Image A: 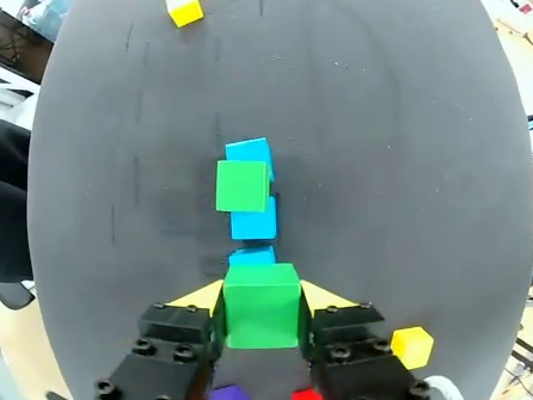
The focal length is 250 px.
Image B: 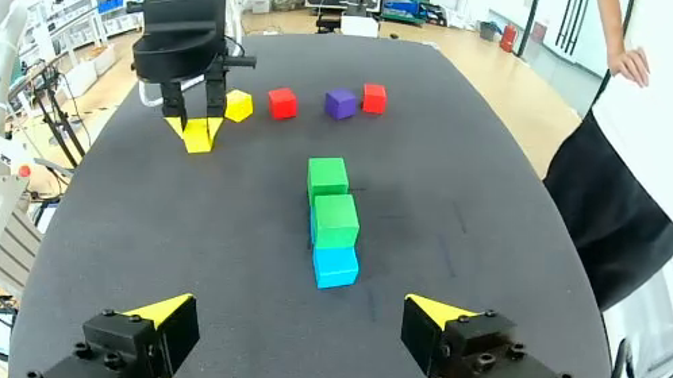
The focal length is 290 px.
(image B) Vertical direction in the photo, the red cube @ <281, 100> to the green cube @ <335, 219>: down.
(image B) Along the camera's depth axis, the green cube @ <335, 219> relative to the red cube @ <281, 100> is closer.
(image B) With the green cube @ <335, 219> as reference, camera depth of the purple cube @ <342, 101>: farther.
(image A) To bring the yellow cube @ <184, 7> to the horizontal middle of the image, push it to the right.
